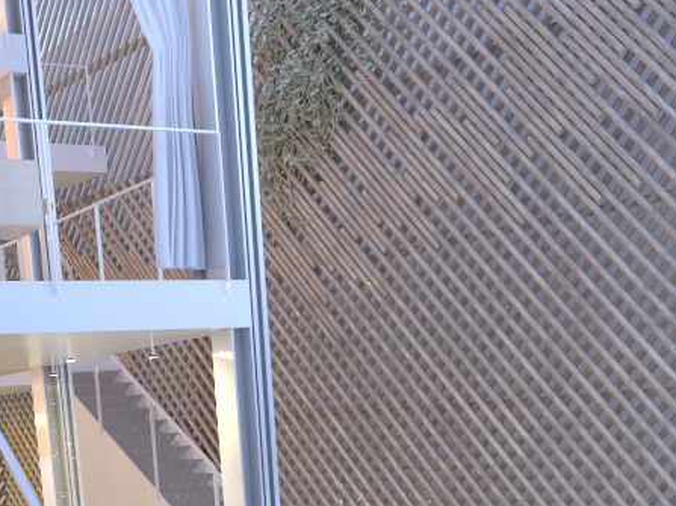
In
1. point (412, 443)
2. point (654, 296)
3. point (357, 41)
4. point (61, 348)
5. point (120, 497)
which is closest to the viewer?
point (61, 348)

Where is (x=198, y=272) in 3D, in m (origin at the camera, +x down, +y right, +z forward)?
(0.08, -0.51, 4.80)

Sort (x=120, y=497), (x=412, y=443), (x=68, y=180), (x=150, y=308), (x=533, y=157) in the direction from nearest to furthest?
(x=150, y=308) → (x=533, y=157) → (x=412, y=443) → (x=120, y=497) → (x=68, y=180)

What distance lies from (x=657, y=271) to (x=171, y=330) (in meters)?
2.10

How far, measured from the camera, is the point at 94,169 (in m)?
8.70

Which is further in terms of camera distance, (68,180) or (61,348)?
(68,180)

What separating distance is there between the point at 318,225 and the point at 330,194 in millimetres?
189

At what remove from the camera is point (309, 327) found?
7092mm

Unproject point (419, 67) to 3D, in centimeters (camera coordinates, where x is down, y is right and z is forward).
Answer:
(-82, 38, 663)

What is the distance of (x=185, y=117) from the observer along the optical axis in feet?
15.6

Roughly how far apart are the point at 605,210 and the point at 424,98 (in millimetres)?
3027

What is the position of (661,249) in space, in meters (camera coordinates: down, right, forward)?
(0.02, 1.31, 5.43)

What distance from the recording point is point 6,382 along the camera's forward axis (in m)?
8.10

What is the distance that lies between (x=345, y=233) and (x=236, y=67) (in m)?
2.20

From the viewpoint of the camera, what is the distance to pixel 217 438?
783 centimetres

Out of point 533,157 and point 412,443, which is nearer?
point 533,157

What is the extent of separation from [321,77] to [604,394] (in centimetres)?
224

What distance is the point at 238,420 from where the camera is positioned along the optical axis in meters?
4.59

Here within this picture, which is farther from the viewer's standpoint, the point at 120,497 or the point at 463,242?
the point at 120,497

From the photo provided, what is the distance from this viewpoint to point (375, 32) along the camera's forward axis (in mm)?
6784

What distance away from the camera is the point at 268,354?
4702 millimetres

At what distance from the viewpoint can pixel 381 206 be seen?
22.0 feet

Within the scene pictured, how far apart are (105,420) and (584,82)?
145 inches
